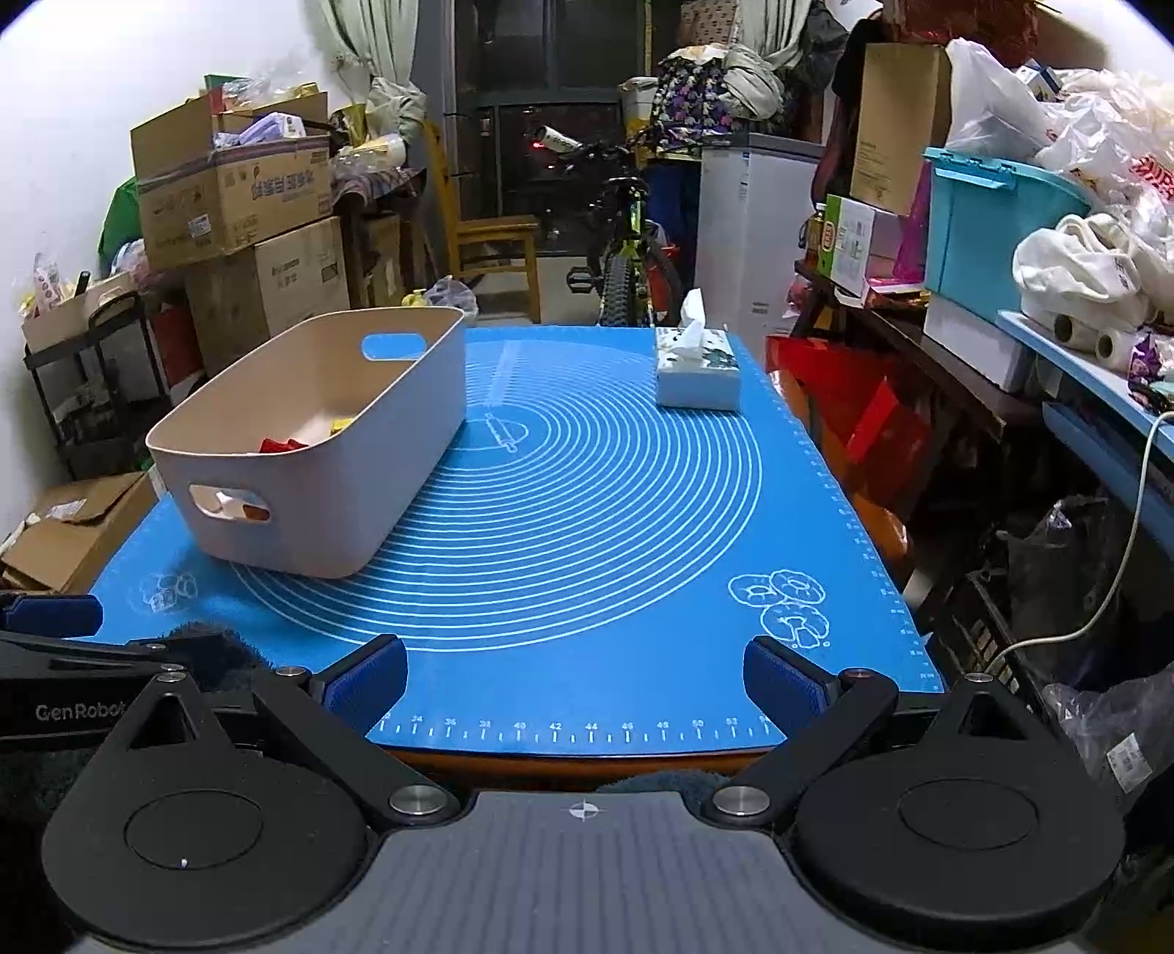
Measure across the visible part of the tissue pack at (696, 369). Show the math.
Actual size: about 9.1 cm
Edges: (655, 369), (739, 369)
Size in the image = 739 - 655 = 84 px
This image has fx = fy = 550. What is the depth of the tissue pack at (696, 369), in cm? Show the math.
Distance from the camera = focal length * actual size / size in the image = 550 * 9.1 / 84 = 59.6 cm
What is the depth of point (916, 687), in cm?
29.7
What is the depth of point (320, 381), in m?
0.561
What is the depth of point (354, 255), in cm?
135.4
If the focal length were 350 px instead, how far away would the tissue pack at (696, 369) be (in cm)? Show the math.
Distance from the camera = focal length * actual size / size in the image = 350 * 9.1 / 84 = 37.9 cm
